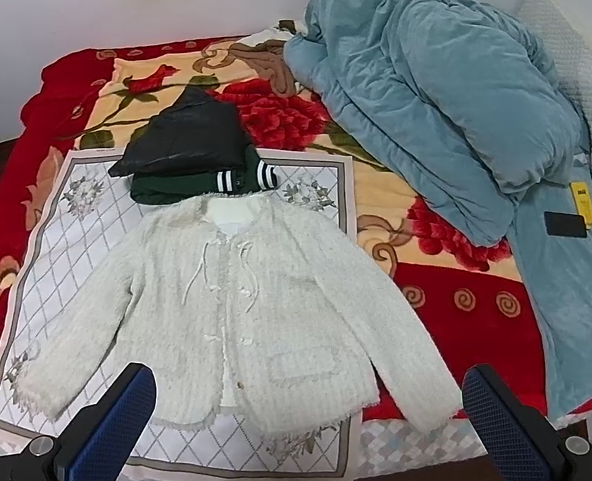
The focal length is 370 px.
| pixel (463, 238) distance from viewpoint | 35 in |
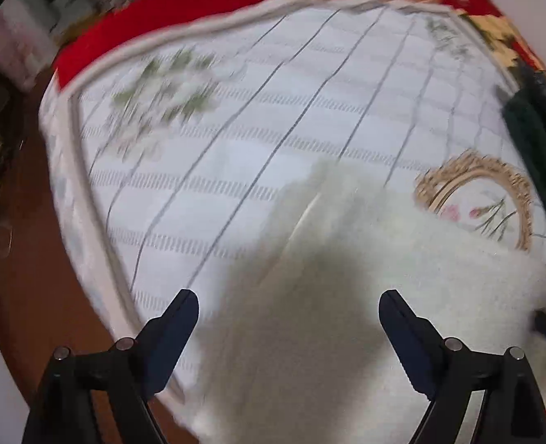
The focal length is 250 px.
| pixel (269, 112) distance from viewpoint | 9 in |
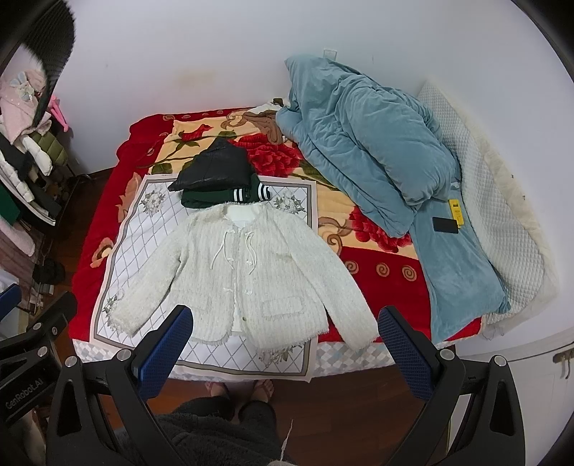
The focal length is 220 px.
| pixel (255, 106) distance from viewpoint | 49 in |
